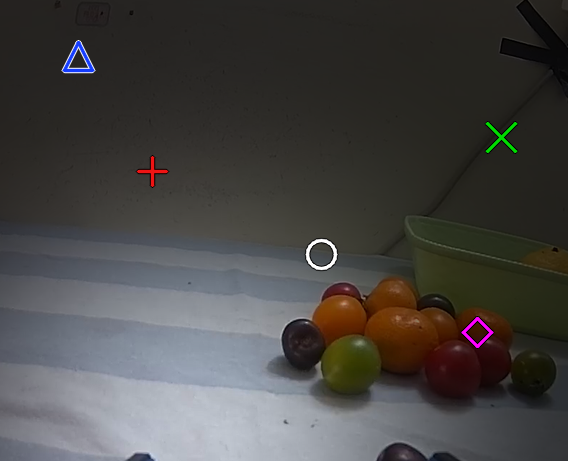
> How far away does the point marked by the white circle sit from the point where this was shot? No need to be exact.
52 centimetres
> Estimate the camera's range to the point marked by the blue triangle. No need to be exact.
48 centimetres
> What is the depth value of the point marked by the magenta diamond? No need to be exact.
30 centimetres
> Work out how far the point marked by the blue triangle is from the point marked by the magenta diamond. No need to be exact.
43 centimetres
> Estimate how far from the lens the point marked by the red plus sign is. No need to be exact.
52 centimetres
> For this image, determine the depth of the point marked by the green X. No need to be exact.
54 centimetres
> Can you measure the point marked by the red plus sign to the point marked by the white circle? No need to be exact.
18 centimetres
